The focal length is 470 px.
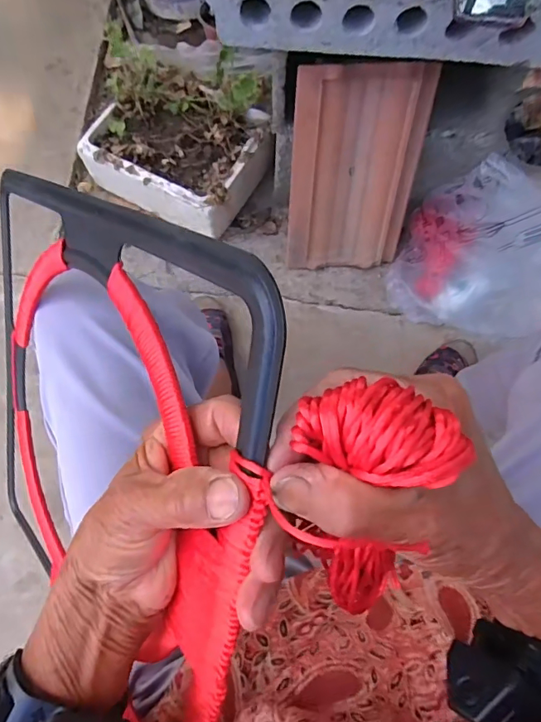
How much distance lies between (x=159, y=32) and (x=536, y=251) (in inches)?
37.60

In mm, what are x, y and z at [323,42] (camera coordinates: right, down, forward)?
(65, -394, 585)

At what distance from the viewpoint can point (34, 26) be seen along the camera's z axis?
1046 mm

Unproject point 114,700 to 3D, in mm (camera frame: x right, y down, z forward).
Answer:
(-77, 168, 226)

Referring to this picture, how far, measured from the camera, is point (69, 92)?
0.986 metres

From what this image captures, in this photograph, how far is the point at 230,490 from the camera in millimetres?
177

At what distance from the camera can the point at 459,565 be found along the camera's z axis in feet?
0.583

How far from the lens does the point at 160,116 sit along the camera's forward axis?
89.3cm

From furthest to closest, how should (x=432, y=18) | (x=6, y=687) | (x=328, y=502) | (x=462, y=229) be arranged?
(x=462, y=229), (x=432, y=18), (x=6, y=687), (x=328, y=502)

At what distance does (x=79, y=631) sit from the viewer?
0.727 ft

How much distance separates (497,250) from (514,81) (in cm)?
24.3

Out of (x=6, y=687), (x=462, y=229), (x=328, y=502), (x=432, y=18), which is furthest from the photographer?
(x=462, y=229)

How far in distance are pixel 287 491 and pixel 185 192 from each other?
0.755 meters

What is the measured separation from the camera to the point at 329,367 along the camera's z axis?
79.8 centimetres

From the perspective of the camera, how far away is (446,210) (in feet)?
2.839

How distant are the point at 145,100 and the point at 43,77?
296mm

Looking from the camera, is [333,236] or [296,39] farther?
[333,236]

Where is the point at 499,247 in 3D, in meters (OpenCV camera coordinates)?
(0.377, -0.186, 0.783)

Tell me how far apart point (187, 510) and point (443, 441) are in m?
0.098

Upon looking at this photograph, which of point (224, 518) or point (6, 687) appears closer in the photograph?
point (224, 518)

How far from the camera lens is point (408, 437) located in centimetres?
15.2

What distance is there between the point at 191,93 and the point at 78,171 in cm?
28.0

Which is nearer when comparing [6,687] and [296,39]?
[6,687]
